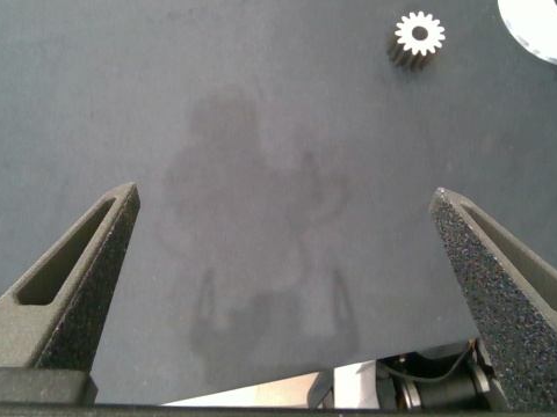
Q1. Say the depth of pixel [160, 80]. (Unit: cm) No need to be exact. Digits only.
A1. 35

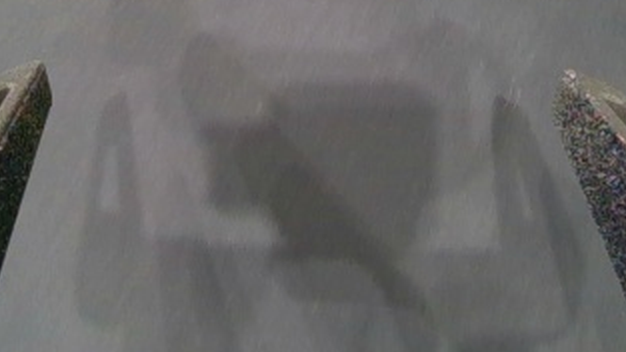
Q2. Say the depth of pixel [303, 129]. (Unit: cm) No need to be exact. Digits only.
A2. 18

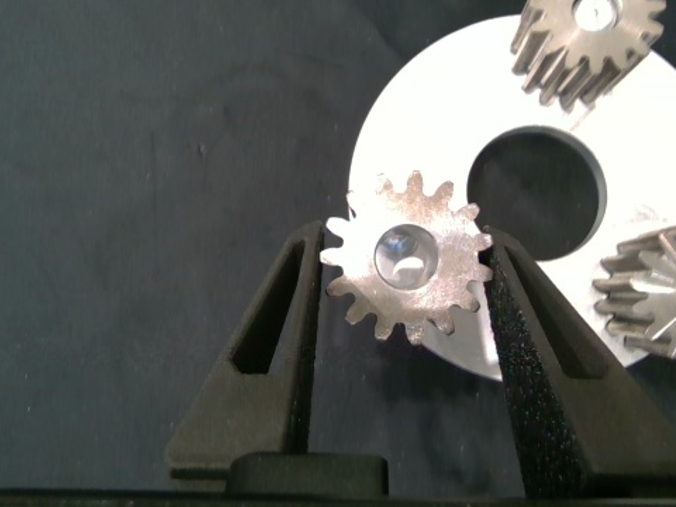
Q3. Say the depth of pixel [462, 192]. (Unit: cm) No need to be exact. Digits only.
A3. 17

